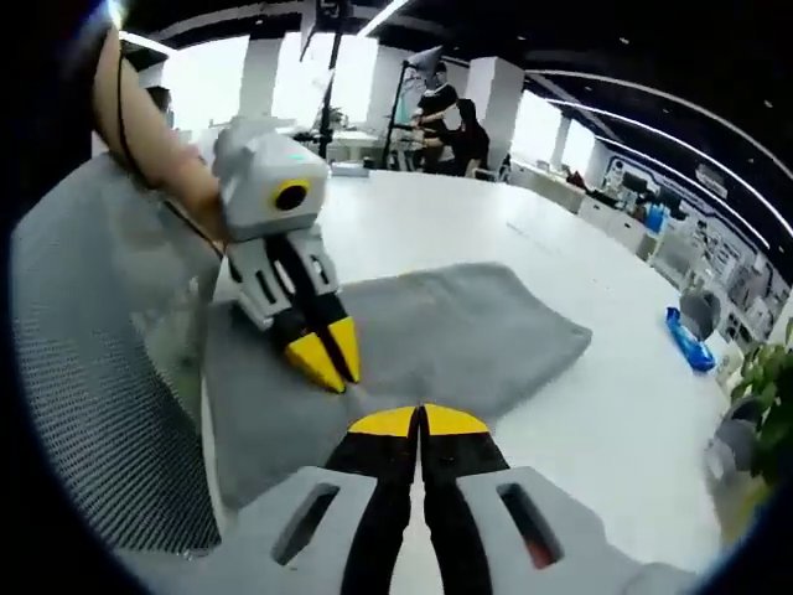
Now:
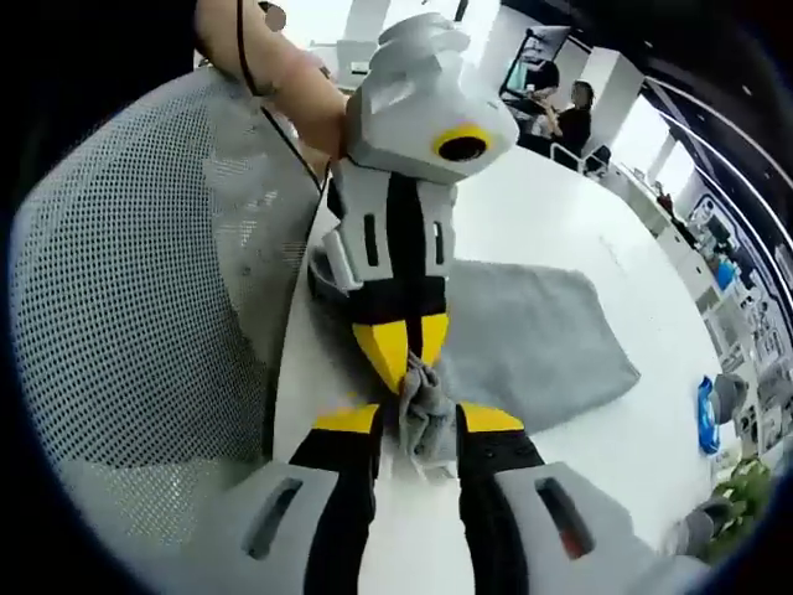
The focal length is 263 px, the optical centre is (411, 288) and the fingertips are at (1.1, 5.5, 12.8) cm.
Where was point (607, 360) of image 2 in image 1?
[546, 328]
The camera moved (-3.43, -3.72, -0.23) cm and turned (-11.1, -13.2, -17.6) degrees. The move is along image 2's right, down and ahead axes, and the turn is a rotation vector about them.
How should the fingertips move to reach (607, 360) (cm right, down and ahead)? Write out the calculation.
Same point in image 1: (546, 328)
Lens distortion: too large to triangulate
Depth ≈ 24.5 cm
Right of the camera ≈ 23.8 cm
Down from the camera ≈ 8.8 cm
Offset = (right, down, depth) - fingertips = (23.8, 8.8, 24.5) - (1.1, 5.5, 12.8) = (22.7, 3.3, 11.7) cm
Would the fingertips close on that exact spot? no
